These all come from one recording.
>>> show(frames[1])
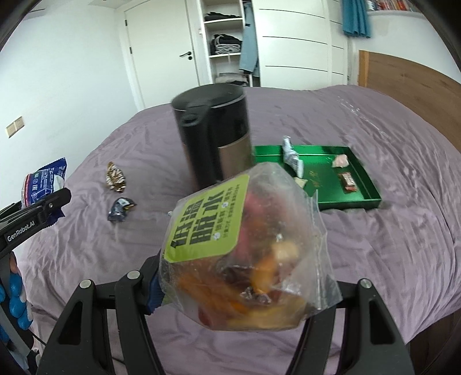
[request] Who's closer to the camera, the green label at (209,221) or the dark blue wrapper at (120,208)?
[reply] Going with the green label.
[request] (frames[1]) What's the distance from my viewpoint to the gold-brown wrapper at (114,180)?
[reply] About 16.6 inches from the camera.
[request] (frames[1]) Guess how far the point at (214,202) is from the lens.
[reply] I'd say 3.1 inches.
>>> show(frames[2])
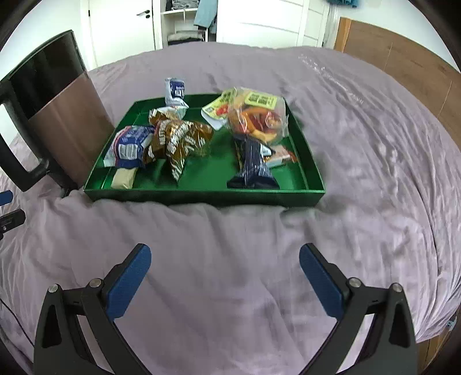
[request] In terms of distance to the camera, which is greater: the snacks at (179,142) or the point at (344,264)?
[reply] The farther one is the snacks at (179,142).
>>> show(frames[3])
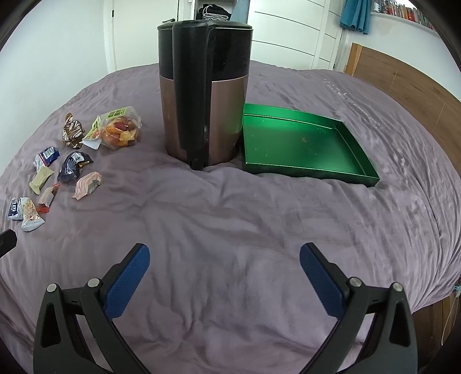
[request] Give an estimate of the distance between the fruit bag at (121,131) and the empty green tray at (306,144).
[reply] 14.7 inches or so.
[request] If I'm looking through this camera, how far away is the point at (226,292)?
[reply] Looks like 5.9 inches.
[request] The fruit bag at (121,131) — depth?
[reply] 10.6 inches from the camera.
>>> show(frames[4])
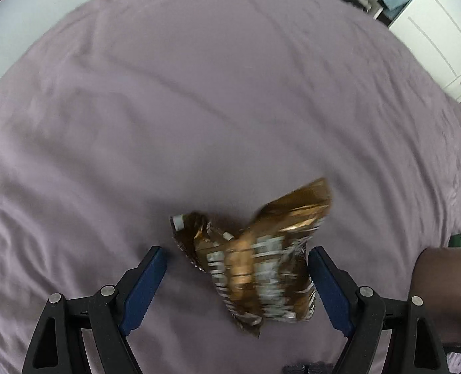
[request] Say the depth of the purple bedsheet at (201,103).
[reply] The purple bedsheet at (201,103) sits about 5.5 inches away.
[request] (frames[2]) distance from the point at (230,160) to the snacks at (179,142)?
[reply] I'd say 3.0 inches.
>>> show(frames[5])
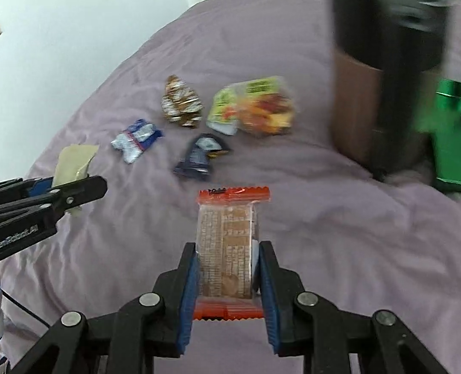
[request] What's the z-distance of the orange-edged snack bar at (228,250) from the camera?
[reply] Maybe 4.4 inches.
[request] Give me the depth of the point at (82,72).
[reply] 46.6 inches, roughly.
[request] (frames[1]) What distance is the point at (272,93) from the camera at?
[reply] Depth: 37.8 inches.
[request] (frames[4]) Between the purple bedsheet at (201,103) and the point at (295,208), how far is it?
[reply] 4.1 inches or so.
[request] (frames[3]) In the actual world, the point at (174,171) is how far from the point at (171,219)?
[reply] Somewhere around 3.1 inches.
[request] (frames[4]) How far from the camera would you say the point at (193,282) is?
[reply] Looks like 4.0 inches.
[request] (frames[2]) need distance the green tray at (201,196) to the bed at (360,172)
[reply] Roughly 9.2 inches.
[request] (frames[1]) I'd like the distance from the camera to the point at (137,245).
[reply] The camera is 11.6 inches from the point at (137,245).
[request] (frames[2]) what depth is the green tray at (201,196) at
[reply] Around 7.2 inches.
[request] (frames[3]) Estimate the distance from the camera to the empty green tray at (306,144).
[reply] About 13.8 inches.
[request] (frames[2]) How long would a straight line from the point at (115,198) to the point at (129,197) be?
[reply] That's roughly 0.9 inches.
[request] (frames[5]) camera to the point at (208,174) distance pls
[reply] It's about 12.7 inches away.
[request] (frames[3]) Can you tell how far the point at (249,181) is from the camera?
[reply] I'd say 9.8 inches.
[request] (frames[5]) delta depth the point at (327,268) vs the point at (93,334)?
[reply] It's 6.3 inches farther away.
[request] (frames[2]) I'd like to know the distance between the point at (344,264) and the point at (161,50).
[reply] It's about 42.7 inches.
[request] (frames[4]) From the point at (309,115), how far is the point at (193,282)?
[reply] That's roughly 6.0 inches.
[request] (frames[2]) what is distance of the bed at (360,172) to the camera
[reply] 8.3 inches or so.
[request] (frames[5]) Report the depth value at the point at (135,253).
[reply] 11.4 inches or so.
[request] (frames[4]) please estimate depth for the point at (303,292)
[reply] I'd say 3.5 inches.
